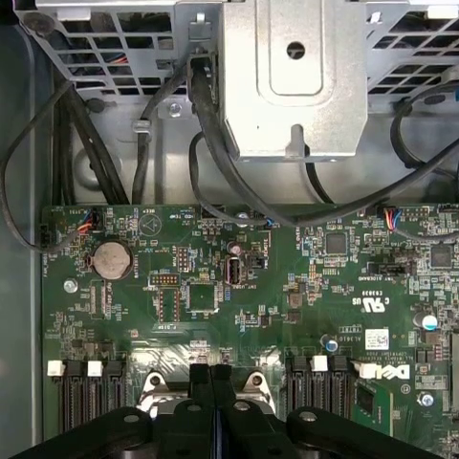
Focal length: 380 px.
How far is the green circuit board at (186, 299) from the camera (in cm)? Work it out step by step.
Actual size ≈ 22.7 cm
Opposite edges: (42, 278), (450, 339)
Size in the image = √((450 − 42)² + (339 − 278)²) = 413 px
Distance = focal length × actual size / size in the image = 380 × 22.7 / 413 = 20.9 cm
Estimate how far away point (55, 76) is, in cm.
20.8
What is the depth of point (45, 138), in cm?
21.5
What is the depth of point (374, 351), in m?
0.208
